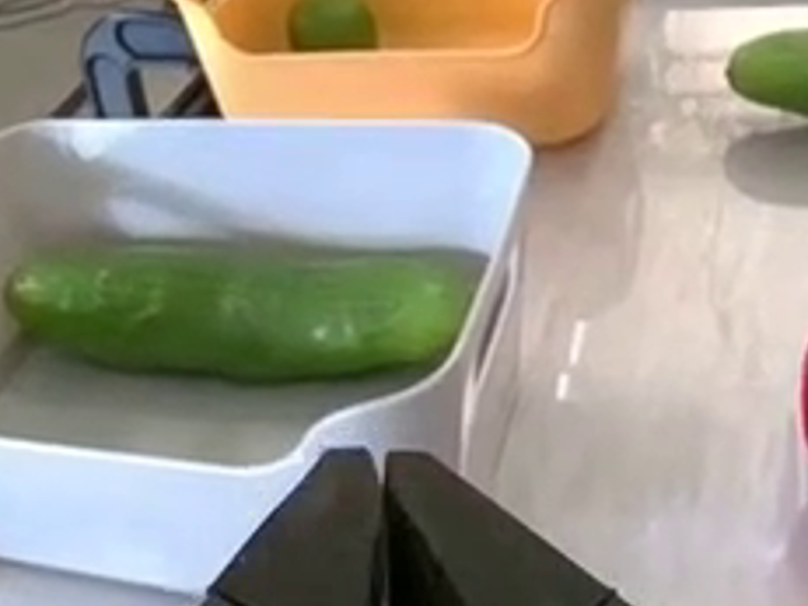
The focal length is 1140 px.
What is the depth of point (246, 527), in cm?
28.8
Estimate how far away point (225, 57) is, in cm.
50.9
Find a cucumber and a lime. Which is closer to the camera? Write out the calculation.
Cucumber: pixel (264, 317), depth ≈ 36.5 cm
Lime: pixel (334, 22), depth ≈ 58.8 cm
Comparison: 36.5 < 58.8
Closer to the camera: cucumber
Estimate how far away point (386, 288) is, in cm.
35.4
